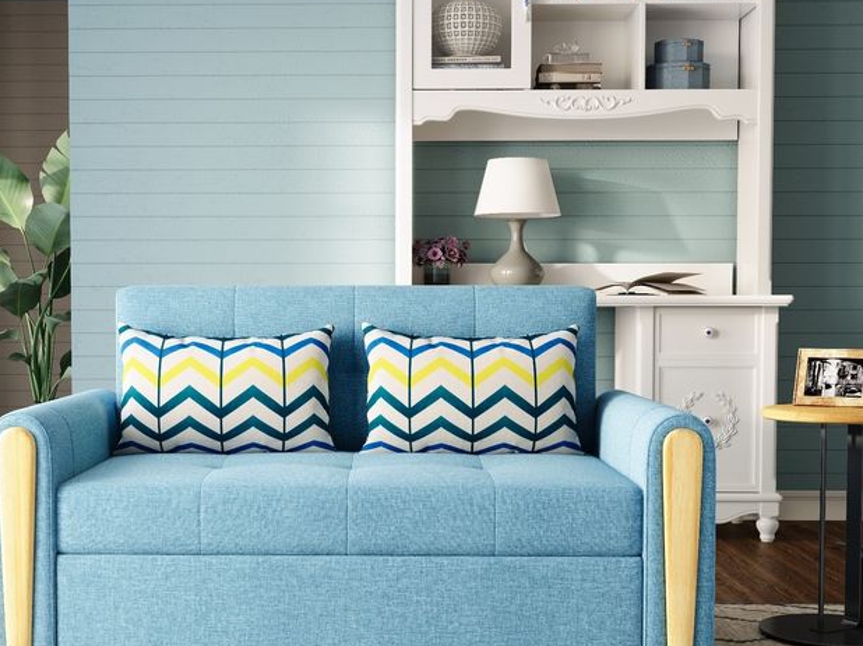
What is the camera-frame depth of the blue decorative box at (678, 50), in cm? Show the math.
Edge pixels: (653, 50), (704, 50)
True size parallel to the image plane ≈ 19.1 cm
Size in the image = 704 - 653 = 51 px
Focal length ≈ 1190 px
Depth = focal length * true size / size in the image = 1190 * 19.1 / 51 = 445.7 cm
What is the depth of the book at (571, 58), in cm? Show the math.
Edge pixels: (542, 63), (600, 63)
True size parallel to the image plane ≈ 21.7 cm
Size in the image = 600 - 542 = 58 px
Depth = focal length * true size / size in the image = 1190 * 21.7 / 58 = 445.2 cm
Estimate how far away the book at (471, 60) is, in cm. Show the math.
Edge pixels: (433, 62), (502, 60)
True size parallel to the image plane ≈ 25.5 cm
Size in the image = sqrt((502 - 433)^2 + (62 - 60)^2) = 69 px
Depth = focal length * true size / size in the image = 1190 * 25.5 / 69 = 439.8 cm
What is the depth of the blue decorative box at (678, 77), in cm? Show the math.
Edge pixels: (647, 76), (710, 75)
True size parallel to the image plane ≈ 23.4 cm
Size in the image = sqrt((710 - 647)^2 + (76 - 75)^2) = 63 px
Depth = focal length * true size / size in the image = 1190 * 23.4 / 63 = 442.0 cm
